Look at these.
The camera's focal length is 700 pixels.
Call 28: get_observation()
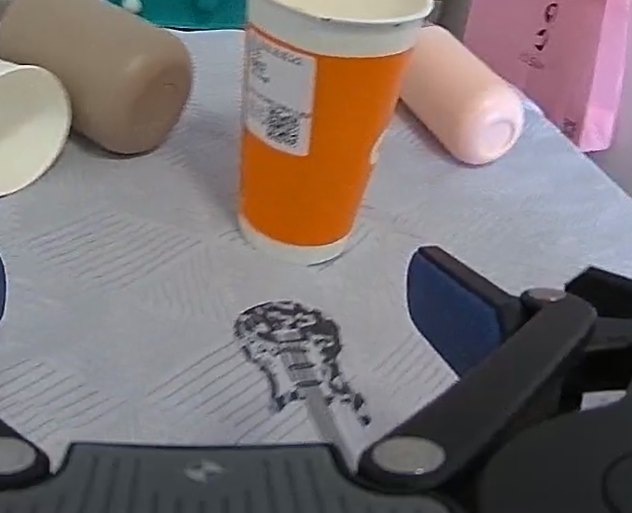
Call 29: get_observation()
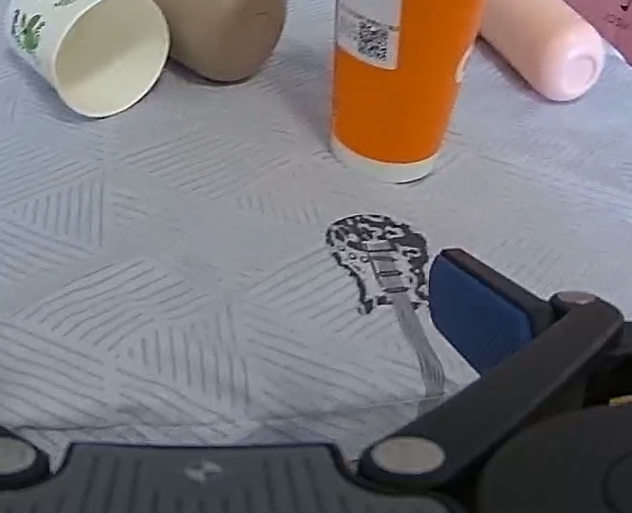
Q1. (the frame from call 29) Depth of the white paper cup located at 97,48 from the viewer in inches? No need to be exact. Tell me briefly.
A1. Close to 13 in.

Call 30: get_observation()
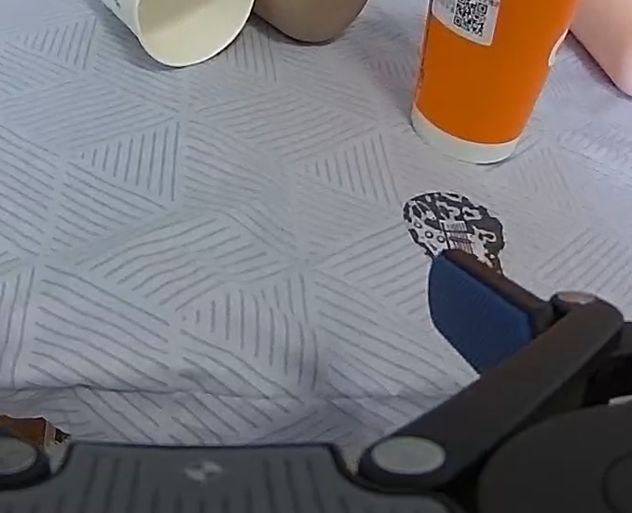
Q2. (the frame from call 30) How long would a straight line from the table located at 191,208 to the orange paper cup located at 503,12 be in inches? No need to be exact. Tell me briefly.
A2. About 6 in, straight-line.

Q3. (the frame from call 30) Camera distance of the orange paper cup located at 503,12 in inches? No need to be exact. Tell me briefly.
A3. It's 11 in away.

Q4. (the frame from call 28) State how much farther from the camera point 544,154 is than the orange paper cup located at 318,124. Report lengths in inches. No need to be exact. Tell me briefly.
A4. Depth difference is 8 in.

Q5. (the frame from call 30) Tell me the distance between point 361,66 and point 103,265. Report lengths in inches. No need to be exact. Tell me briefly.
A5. Looks like 8 in.

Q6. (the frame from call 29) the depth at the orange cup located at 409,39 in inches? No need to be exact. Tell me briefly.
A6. Estimated at 11 in.

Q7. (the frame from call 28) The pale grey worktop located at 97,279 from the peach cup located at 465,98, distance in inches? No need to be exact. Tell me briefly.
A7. Estimated: 10 in.

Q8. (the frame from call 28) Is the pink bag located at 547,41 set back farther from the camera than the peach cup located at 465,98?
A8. Yep

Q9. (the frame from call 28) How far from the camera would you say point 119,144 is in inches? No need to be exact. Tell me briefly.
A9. About 14 in from the camera.

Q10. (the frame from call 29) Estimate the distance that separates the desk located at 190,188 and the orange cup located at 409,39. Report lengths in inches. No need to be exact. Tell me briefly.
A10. About 5 in.

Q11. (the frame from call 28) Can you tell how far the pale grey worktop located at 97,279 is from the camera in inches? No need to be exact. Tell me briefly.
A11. Around 12 in.

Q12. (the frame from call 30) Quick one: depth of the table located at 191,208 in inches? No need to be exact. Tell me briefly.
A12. Maybe 11 in.

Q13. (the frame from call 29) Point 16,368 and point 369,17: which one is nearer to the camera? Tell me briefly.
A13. I'd say point 16,368.

